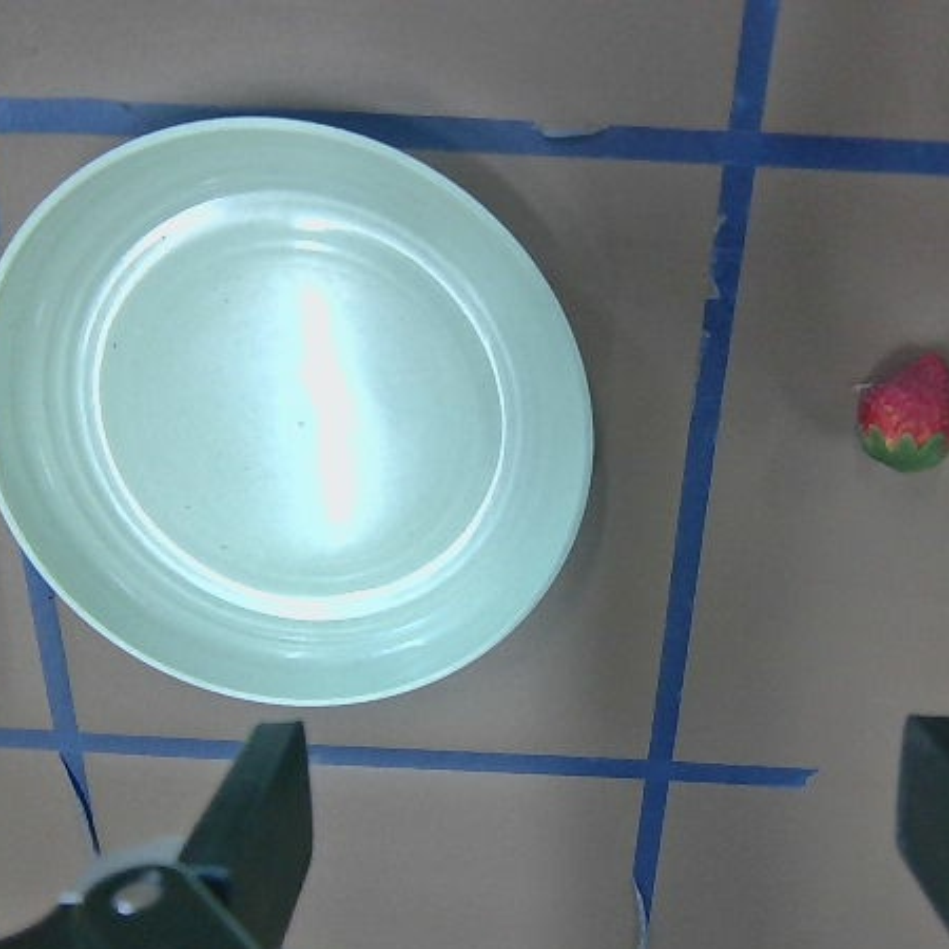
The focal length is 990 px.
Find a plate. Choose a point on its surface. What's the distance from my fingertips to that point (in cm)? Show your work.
Where the fingertips would meet: pixel (602, 742), depth ≈ 15.9 cm
Plate: pixel (283, 395), depth ≈ 32.8 cm
Forward = object depth - fingertip depth = 32.8 - 15.9 = 16.9 cm
Right of the fingertips ≈ -9.4 cm
Down from the fingertips ≈ -7.4 cm
Straight-line distance = √(forward² + right² + down²) = √(16.9² + (-9.4)² + (-7.4)²) = 20.7 cm
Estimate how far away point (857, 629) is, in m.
0.37
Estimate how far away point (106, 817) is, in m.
0.41
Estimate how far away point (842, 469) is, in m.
0.34
